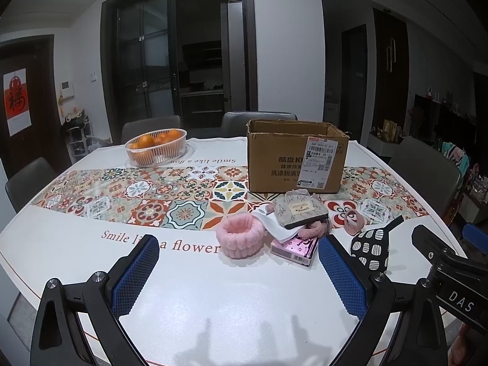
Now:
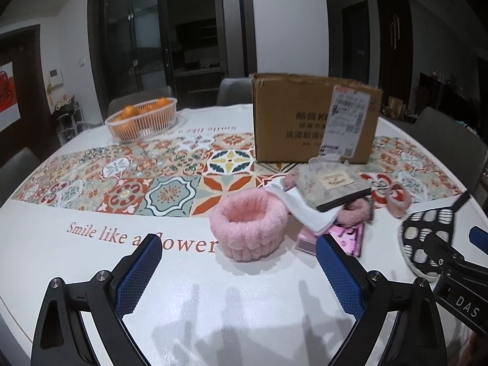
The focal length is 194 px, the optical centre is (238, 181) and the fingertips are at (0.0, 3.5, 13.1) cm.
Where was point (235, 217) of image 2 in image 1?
[231, 230]
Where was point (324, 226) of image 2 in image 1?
[286, 238]
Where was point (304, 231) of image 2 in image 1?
[274, 241]
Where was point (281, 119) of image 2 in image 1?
[267, 162]
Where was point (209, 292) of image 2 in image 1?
[213, 277]
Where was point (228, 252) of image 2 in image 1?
[226, 252]
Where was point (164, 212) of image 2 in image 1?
[182, 226]
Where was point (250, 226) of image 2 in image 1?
[240, 236]
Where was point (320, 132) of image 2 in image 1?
[297, 171]
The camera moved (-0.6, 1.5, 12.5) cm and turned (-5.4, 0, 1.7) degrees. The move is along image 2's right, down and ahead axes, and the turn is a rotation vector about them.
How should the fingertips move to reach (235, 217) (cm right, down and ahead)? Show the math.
Same point in image 1: (231, 230)
Lens distortion: small
With the camera's turn undone = (231, 230) rotated by (5.4, 0, -1.7) degrees = (232, 211)
Disparity in y = 211 - 217 = -6 px, too small to triangulate
Depth ≈ 20.0 cm
Right of the camera = (x - centre x) · depth / focal length = (235 - 238) · 20.0 / 194 = -0.3 cm
Down from the camera = (y - centre y) · depth / focal length = (217 - 181) · 20.0 / 194 = 3.7 cm
From the fingertips = (right, down, depth) - fingertips = (-0.3, 3.7, 20.0) - (0.0, 3.5, 13.1) = (-0.3, 0.2, 6.9) cm
Between the fingers? no
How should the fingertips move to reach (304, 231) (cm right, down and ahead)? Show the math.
Same point in image 1: (274, 241)
Lens distortion: small
With the camera's turn undone = (274, 241) rotated by (5.4, 0, -1.7) degrees = (275, 220)
Disparity in x = 275 - 304 = -29 px
Pixels from centre = 275 - 238 = 37 px
Depth = (focal length · move right - pixels from centre · move ahead) / disparity = (194 · (-0.6) - 37 · 12.5) / (-29) = (-116.4 - 462.5) / (-29) = -578.9 / (-29) = 20.0 cm
Right of the camera ≈ 7.2 cm
Down from the camera ≈ 5.5 cm
From the fingertips = (right, down, depth) - fingertips = (7.2, 5.5, 20.0) - (0.0, 3.5, 13.1) = (7.2, 2.0, 6.9) cm
Between the fingers? no
